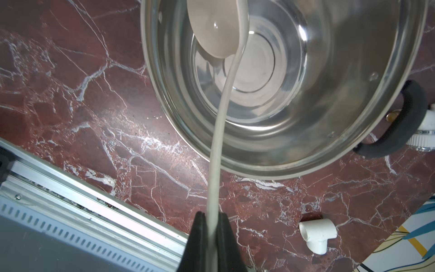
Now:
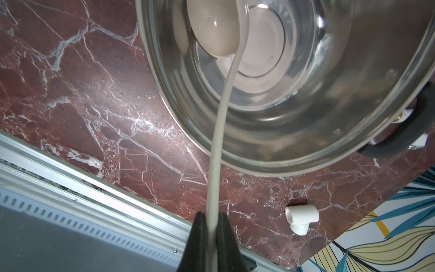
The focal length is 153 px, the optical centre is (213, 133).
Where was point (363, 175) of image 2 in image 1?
[380, 183]
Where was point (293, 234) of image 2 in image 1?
[312, 254]
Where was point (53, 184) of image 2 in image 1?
[71, 203]
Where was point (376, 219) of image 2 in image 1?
[409, 236]
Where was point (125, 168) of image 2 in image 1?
[136, 185]
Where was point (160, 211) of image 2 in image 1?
[169, 230]
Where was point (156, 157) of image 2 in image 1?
[164, 173]
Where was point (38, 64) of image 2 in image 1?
[67, 96]
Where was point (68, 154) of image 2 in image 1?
[86, 174]
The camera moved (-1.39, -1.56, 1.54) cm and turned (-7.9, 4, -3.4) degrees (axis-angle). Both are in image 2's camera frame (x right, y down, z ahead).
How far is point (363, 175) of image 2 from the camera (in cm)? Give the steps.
In image 1: (380, 183)
Lens distortion: small
With the camera's turn undone = (380, 183) rotated by (7.9, -4, 3.4) degrees = (351, 166)
Parallax in x = 351 - 363 = -12 px
Pixels from centre = 351 - 213 = 138 px
Depth = (focal length * move right - pixels from centre * move ahead) / parallax = (153 * (-1.39) - 138 * 1.54) / (-12) = (-212.67 - 212.52) / (-12) = -425.19 / (-12) = 35.4 cm
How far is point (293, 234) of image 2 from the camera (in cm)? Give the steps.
In image 1: (312, 254)
Lens distortion: small, but non-square pixels can throw off triangulation
Depth ≈ 41.0 cm
